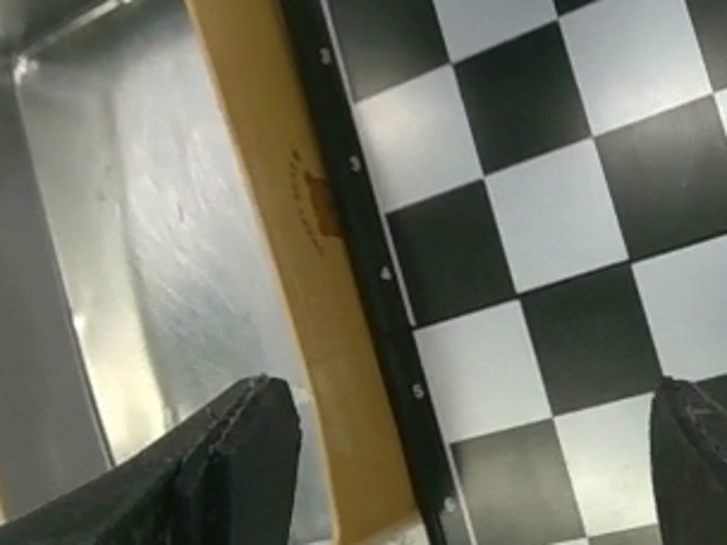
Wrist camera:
- How far is the point at (524, 326) from where the picture was taken? In mm, please.
- About 266 mm.
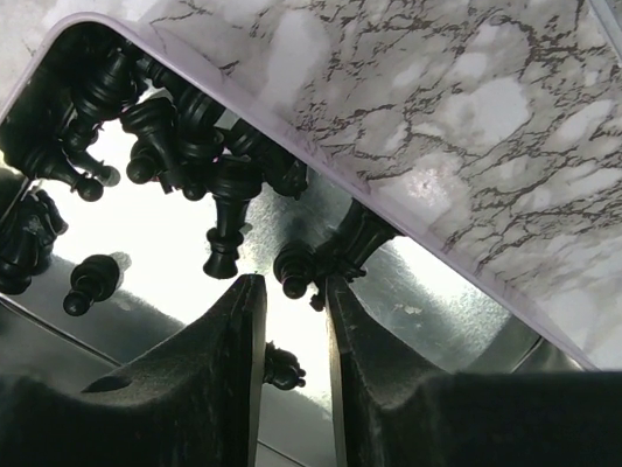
- How far is the point at (47, 280) from where the picture was taken? In mm, please.
- About 186 mm.
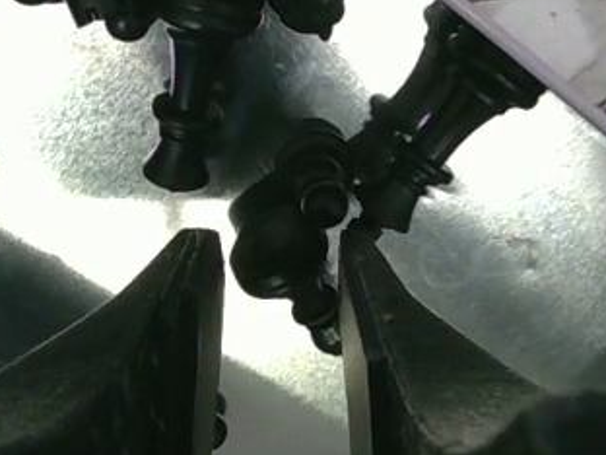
- How far is the point at (109, 59) from where the picture was taken? In mm, please.
- About 153 mm.
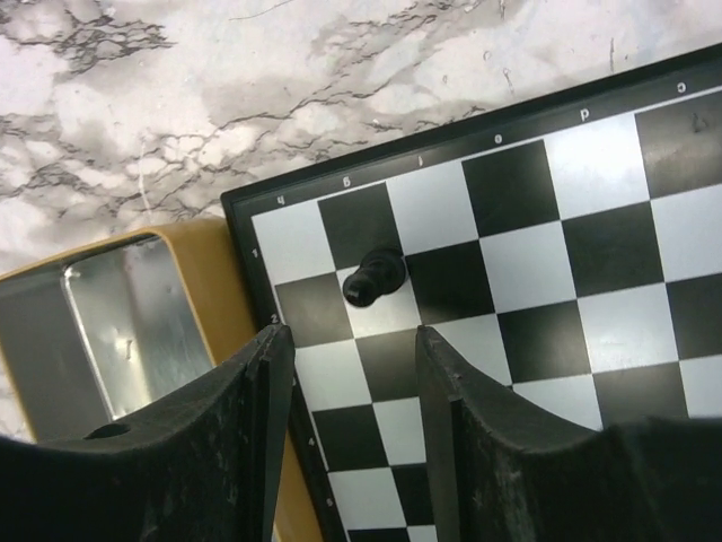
- How far is the point at (129, 57) from where the picture was taken? In mm, please.
- About 244 mm.
